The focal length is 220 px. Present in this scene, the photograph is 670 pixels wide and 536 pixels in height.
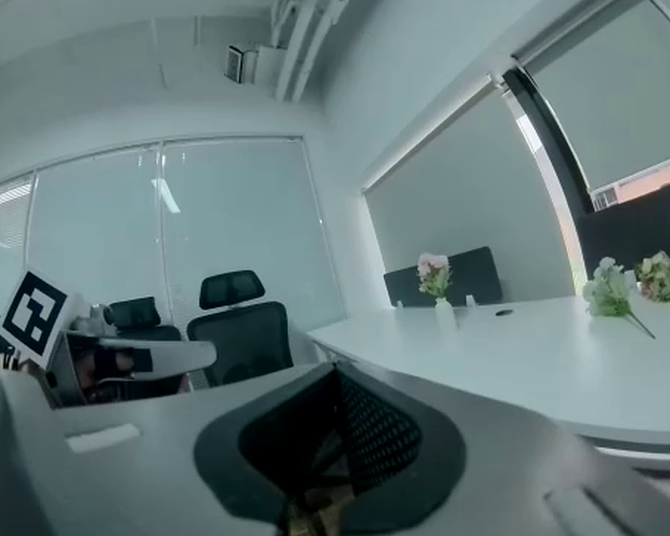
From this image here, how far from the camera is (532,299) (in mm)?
771

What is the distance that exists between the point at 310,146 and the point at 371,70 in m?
0.783

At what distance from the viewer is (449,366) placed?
0.482 meters

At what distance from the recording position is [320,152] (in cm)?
175.9

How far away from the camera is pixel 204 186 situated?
1.385 metres

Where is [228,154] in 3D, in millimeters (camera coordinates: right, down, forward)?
(-819, -849, 1487)

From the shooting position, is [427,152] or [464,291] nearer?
[464,291]

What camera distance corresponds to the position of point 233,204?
1.455m

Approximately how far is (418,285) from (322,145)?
4.670 ft

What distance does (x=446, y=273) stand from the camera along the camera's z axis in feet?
2.401

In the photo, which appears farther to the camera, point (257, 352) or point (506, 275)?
point (257, 352)

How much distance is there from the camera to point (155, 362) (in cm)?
13.6

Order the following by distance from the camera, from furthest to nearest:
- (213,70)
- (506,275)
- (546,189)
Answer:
(213,70) → (506,275) → (546,189)

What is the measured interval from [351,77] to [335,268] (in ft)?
4.829

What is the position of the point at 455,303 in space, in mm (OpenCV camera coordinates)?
(580, 178, 994)

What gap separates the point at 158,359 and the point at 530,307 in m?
0.946

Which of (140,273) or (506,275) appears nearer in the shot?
(506,275)

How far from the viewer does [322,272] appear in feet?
5.359

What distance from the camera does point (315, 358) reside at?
1.516 meters

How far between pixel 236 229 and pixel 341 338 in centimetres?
99.5

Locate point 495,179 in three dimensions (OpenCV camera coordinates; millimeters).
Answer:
(723, -395, 824)

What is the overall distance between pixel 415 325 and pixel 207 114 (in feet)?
6.962

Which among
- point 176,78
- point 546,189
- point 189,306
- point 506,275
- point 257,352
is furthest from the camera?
point 176,78
